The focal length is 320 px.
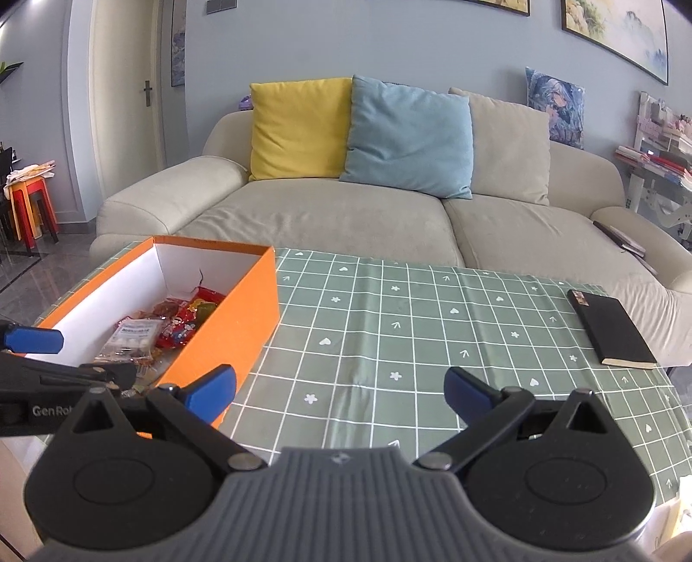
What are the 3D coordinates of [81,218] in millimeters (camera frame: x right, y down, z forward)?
(-1853, -522, 1707)

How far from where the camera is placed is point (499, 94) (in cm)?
111.3

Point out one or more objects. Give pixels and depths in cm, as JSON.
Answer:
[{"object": "orange box", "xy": [242, 328], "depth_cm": 33.8}, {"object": "beige sofa", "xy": [346, 215], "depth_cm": 78.8}, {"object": "green checked tablecloth", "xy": [411, 328], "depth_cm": 45.4}, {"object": "black notebook", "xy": [611, 328], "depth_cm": 42.5}]

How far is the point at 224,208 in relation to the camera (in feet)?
2.71

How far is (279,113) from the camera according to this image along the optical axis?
1037mm

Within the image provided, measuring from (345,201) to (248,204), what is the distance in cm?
27.1

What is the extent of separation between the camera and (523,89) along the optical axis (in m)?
1.08

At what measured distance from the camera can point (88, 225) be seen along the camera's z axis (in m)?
1.74

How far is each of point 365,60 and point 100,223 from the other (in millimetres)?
1202

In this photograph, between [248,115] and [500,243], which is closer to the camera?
[500,243]

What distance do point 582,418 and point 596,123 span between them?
176.3 cm

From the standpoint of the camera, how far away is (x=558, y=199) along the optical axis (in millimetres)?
1065

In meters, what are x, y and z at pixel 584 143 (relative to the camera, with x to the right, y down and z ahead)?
(1.171, -0.715, 1.104)

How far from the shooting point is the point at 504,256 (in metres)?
0.66

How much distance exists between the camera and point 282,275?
56.2 cm

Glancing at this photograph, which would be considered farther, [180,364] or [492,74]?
[492,74]

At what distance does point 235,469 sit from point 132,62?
3019 millimetres

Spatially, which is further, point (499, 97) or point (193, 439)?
point (499, 97)
